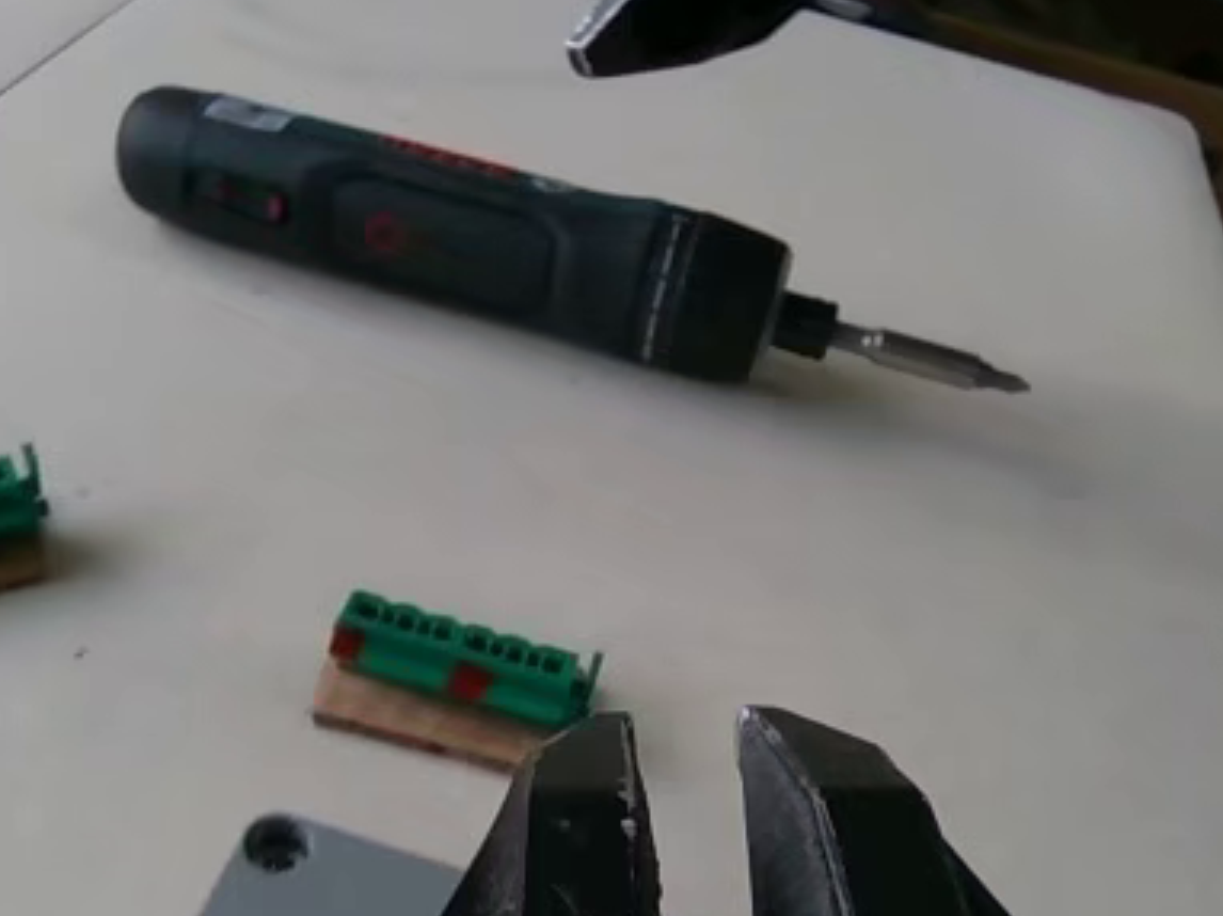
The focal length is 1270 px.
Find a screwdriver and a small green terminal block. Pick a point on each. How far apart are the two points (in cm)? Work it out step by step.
Screwdriver: at (651, 283), depth ≈ 30.3 cm
Small green terminal block: at (388, 638), depth ≈ 22.7 cm
Difference in the image plane ≈ 10.1 cm
Depth difference = 30.3 - 22.7 = 7.6 cm
Total distance = √(difference in the image plane² + depth difference²) = √(10.1² + 7.6²) = 12.6 cm
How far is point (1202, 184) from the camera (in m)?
0.486
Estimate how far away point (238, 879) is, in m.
0.145
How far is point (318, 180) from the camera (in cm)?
30.9
